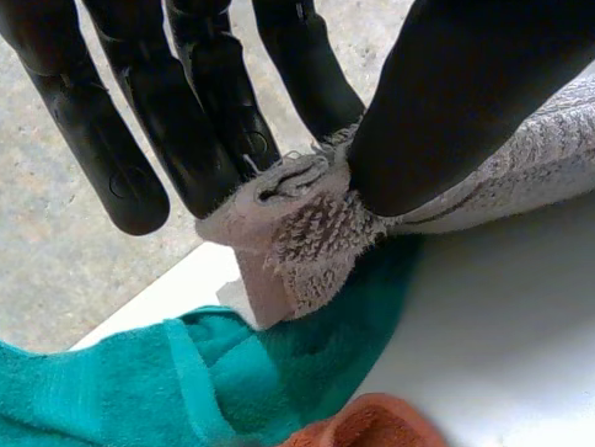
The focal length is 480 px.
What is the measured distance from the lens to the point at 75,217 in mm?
592

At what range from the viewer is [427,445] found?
0.20m

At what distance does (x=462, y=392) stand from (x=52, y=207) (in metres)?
0.53

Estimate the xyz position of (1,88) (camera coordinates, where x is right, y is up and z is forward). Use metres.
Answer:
(-0.346, 0.158, 0.541)

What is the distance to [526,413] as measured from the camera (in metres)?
0.20

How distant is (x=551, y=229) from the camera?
0.28 metres

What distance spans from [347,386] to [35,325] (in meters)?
0.49

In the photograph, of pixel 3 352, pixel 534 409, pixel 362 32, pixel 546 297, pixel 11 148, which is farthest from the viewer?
pixel 362 32

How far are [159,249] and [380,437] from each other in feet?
1.60

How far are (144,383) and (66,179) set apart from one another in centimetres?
38.6

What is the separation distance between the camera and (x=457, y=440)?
0.655 ft

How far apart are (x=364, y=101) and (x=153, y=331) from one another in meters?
0.52

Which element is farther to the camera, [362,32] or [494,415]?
[362,32]

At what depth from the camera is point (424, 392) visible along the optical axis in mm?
229

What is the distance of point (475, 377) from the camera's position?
0.22 meters

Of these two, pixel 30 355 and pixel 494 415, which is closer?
pixel 494 415

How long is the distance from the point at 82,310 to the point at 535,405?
0.56m

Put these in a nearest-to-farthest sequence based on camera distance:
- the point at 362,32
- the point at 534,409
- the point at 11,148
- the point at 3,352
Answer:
the point at 534,409 → the point at 3,352 → the point at 11,148 → the point at 362,32

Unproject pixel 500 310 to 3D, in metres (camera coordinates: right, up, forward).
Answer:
(0.102, -0.044, 0.248)

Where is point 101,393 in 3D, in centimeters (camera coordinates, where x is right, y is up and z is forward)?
(-11.4, -9.9, 27.3)

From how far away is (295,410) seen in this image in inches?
9.71

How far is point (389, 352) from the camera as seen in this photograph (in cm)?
26.3
